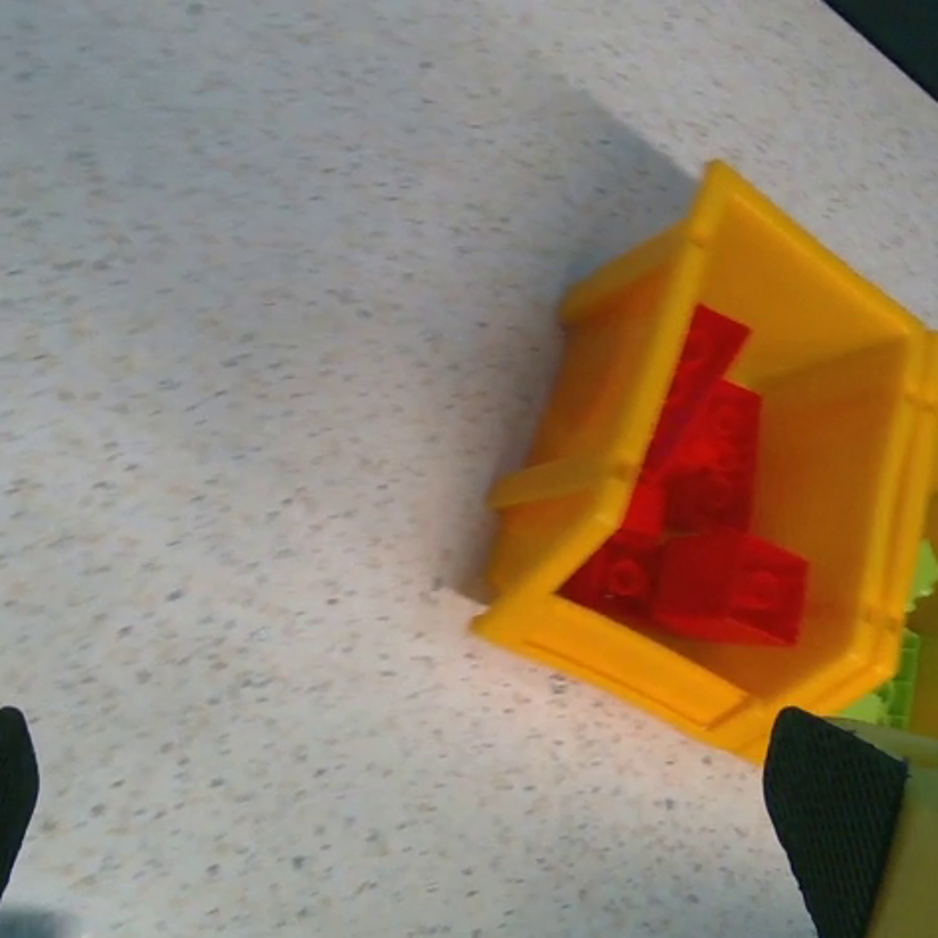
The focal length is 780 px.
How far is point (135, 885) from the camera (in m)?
0.233
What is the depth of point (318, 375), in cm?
28.3
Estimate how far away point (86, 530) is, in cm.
24.4
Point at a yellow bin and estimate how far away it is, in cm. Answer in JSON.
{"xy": [877, 403], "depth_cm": 30.5}
